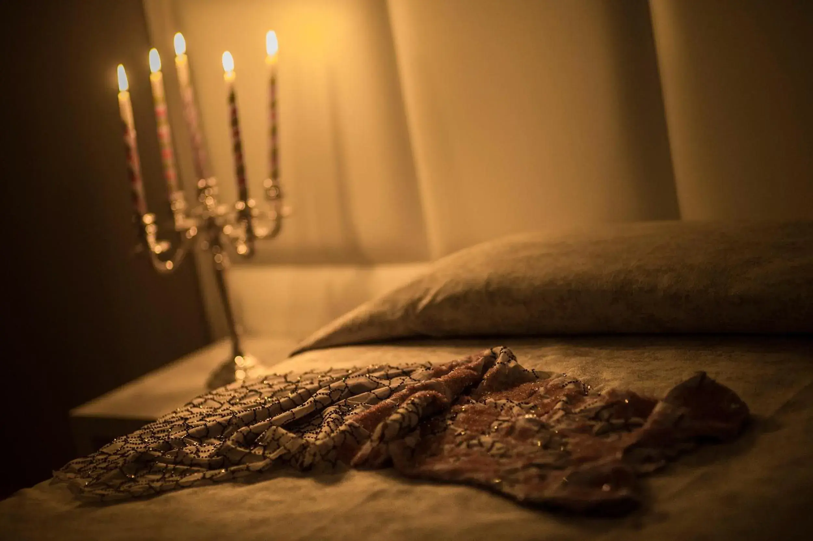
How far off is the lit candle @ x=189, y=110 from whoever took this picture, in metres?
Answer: Roughly 2.145 m from the viewpoint.
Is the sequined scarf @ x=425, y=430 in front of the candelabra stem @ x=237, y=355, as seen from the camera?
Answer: yep
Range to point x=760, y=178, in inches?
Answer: Roughly 72.4 in from the viewpoint.
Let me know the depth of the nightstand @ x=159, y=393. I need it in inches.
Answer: It's about 83.1 in away.
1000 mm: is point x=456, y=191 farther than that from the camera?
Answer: yep
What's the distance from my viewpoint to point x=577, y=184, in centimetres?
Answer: Depth: 196.6 cm.
